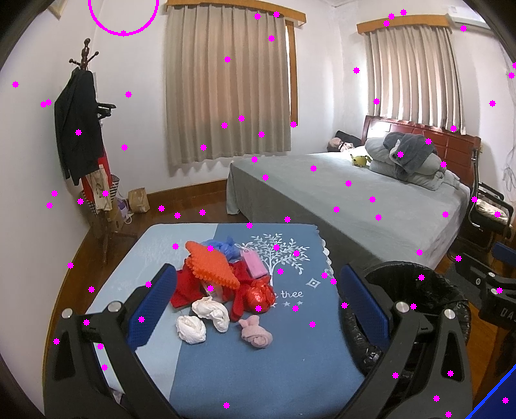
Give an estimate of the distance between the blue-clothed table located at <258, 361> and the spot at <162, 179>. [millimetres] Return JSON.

{"result_mm": 2241}

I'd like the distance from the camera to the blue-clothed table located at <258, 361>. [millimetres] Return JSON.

{"result_mm": 259}

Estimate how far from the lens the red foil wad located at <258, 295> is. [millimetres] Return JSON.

{"result_mm": 348}

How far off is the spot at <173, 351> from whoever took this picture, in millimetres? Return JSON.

{"result_mm": 265}

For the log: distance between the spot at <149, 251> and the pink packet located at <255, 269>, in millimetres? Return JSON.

{"result_mm": 343}

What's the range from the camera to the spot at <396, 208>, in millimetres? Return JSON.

{"result_mm": 845}

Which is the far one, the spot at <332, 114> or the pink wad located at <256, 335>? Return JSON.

{"result": "spot at <332, 114>"}

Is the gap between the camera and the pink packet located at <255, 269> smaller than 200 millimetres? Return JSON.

{"result": false}

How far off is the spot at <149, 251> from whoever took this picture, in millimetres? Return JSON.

{"result_mm": 536}

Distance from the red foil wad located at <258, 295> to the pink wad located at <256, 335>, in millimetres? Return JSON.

{"result_mm": 85}

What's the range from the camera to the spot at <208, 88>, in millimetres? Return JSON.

{"result_mm": 1834}

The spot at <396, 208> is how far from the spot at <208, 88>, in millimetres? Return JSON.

{"result_mm": 2097}

